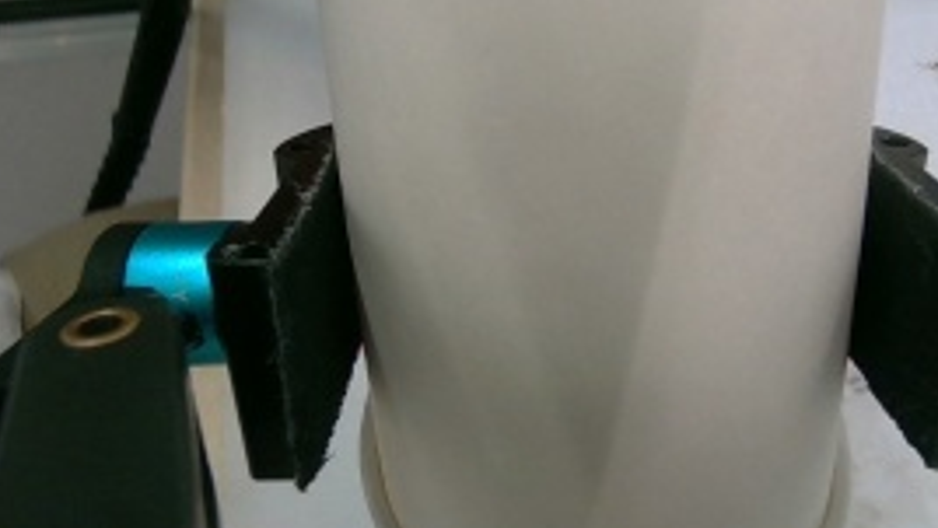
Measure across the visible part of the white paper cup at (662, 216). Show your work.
Physical size ≈ 5.9 cm
Edges: (348, 216), (862, 216)
Size in the image = 862 - 348 = 514 px
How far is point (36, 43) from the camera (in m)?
1.351
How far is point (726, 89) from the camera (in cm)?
7.0
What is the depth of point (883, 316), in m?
0.095
